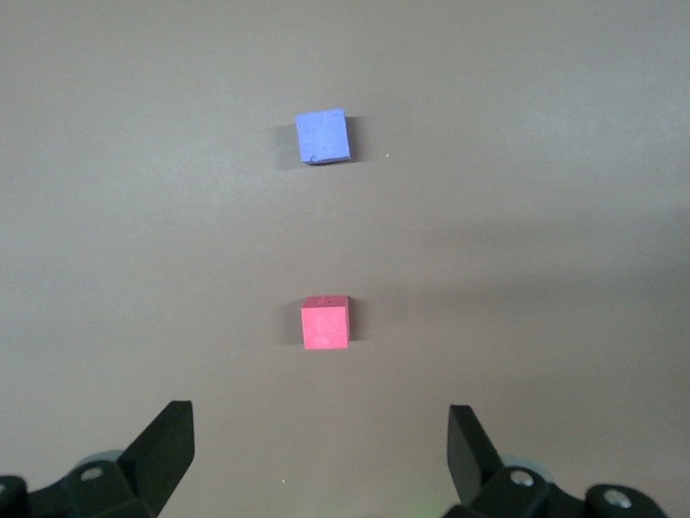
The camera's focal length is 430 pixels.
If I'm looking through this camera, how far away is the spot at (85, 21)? 23 inches.
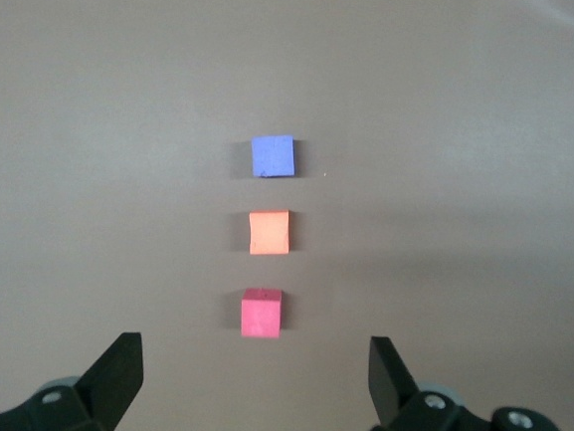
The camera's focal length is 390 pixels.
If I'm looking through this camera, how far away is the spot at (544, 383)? 26 inches.
